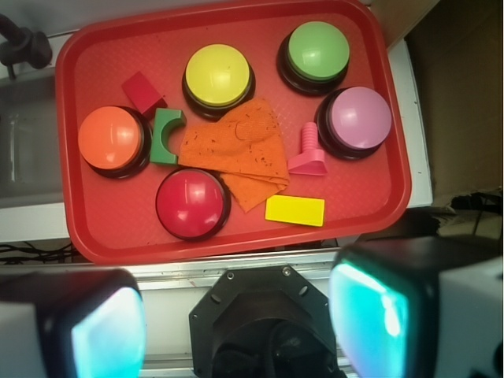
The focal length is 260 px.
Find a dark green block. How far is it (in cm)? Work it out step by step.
Pixel: (167, 136)
Opposite edges: (164, 164), (171, 109)
Size in pixels = √((171 - 164)² + (164 - 109)²) = 55 px
True size ≈ 6.0 cm
Distance = focal length · true size / size in pixels = 260 · 6.0 / 55 = 28.4 cm
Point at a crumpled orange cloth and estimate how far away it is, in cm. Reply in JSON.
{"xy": [236, 150], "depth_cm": 28.6}
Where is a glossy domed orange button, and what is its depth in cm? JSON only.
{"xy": [110, 138], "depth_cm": 27.6}
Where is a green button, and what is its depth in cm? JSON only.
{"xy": [318, 53], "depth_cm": 28.6}
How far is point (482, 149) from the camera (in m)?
0.26
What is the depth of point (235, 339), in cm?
20.9
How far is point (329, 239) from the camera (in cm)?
30.7
